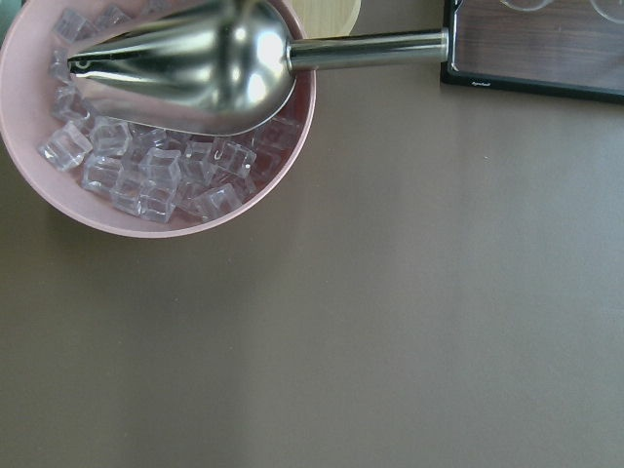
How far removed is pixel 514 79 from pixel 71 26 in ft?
1.152

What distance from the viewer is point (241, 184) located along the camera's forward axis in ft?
1.046

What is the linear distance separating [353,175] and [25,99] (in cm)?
24.4

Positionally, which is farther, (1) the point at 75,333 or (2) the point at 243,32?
(1) the point at 75,333

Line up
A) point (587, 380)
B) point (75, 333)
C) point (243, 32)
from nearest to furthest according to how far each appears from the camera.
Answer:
1. point (243, 32)
2. point (75, 333)
3. point (587, 380)

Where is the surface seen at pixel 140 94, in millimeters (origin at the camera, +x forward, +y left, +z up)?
(294, 112, 90)

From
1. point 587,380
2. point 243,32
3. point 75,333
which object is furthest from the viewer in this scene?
point 587,380

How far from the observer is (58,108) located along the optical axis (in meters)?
0.318

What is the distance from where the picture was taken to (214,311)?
36.2 centimetres

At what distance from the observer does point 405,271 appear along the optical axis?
14.84 inches

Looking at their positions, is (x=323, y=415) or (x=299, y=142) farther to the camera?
(x=323, y=415)

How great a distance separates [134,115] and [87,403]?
221 millimetres

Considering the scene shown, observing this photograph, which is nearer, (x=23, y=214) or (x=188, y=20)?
(x=188, y=20)

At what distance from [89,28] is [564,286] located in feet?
1.382

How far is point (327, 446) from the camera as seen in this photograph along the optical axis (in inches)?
13.97

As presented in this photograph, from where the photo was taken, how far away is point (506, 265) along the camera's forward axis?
384mm

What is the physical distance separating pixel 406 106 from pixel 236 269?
0.668 ft

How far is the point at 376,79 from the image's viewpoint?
39.7 centimetres

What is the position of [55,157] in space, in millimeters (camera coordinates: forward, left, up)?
(306, 175, 51)

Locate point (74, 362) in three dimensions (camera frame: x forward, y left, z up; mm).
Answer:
(350, 185, -101)

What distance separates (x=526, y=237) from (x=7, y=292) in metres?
0.427

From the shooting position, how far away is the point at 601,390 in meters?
0.375

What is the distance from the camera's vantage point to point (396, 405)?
0.362 metres
